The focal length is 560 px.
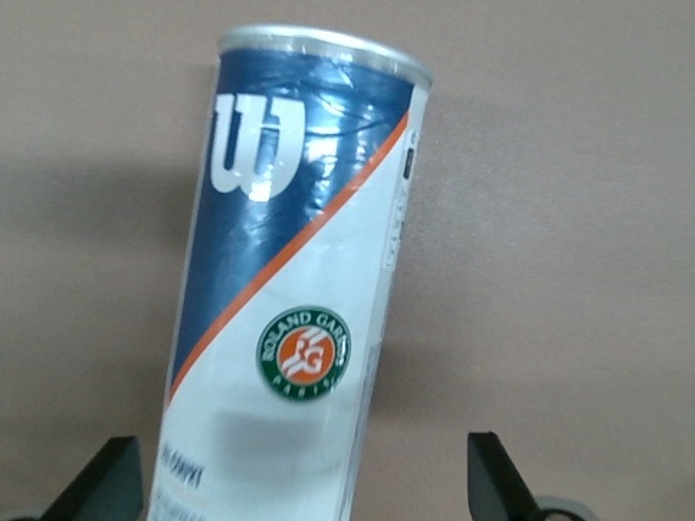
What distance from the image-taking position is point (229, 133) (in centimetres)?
16.1

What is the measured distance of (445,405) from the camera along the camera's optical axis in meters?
0.249

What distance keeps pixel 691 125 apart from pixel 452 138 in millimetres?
105

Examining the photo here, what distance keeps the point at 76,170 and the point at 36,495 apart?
14.5 cm

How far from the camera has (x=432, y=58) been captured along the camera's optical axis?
0.233 meters

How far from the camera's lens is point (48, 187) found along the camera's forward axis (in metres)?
0.233

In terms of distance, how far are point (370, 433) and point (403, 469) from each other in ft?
0.075

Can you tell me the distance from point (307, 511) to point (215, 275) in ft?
0.256

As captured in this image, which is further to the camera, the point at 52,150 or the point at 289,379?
the point at 52,150

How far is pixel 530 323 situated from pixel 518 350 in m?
0.013

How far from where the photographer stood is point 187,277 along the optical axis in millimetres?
177

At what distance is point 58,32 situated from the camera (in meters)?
0.226

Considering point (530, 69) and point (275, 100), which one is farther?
point (530, 69)

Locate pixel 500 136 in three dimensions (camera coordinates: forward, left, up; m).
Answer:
(0.237, -0.065, 0.053)

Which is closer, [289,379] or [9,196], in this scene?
[289,379]

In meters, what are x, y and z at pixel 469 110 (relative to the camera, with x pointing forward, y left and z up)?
(0.235, -0.052, 0.064)

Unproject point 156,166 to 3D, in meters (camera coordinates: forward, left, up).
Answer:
(0.234, 0.081, 0.040)

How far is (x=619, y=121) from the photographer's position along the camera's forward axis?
23.8cm

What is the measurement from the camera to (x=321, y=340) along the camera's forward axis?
164 mm

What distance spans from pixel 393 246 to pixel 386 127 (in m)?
0.038

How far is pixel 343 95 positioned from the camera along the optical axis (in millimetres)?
154
